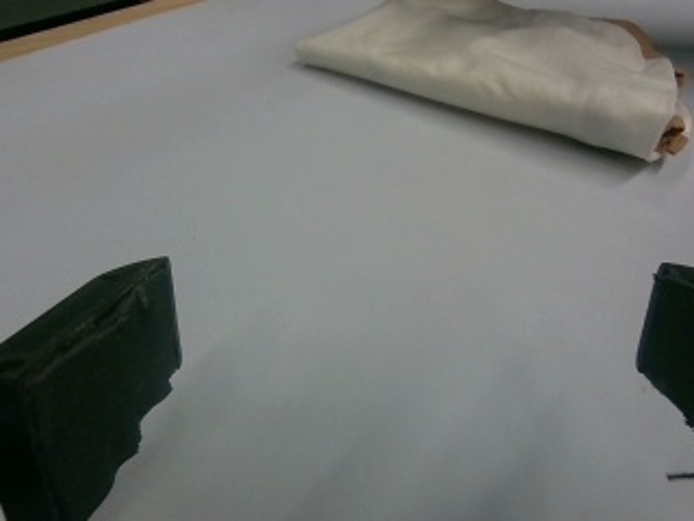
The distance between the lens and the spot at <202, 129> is 25.8 cm.
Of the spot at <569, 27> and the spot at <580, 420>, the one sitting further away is the spot at <569, 27>.
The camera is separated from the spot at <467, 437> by 13.5 cm.
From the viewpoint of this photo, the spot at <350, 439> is 13.5 cm away.
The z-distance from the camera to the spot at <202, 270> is 18.3 cm.
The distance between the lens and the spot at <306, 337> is 16.0 cm.
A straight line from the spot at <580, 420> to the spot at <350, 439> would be 6.8 cm long.
